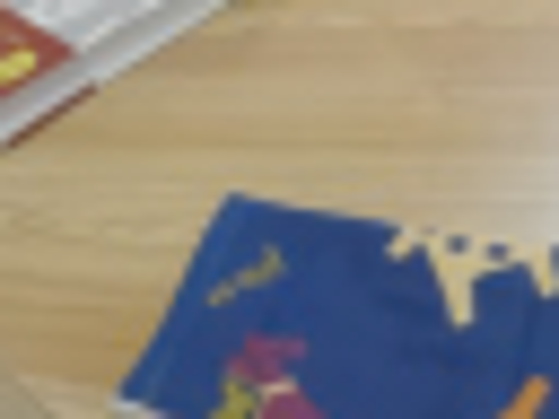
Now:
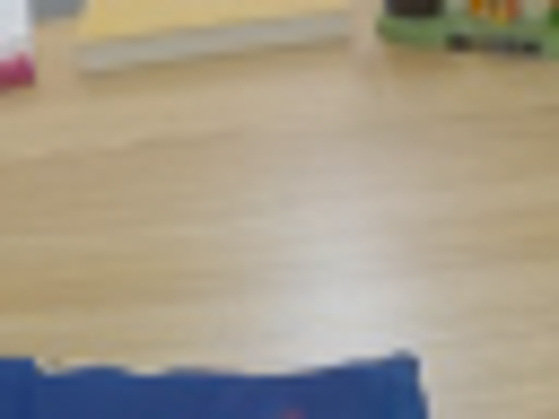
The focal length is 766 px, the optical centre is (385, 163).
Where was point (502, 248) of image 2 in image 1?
out of view
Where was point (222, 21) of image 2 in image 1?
out of view
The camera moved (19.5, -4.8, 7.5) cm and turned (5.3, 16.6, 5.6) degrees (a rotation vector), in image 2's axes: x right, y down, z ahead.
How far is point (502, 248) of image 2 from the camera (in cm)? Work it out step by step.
In image 1: out of view, so can't triangulate
Depth ≈ 38.2 cm
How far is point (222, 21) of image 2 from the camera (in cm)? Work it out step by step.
In image 1: out of view, so can't triangulate
Depth ≈ 53.9 cm
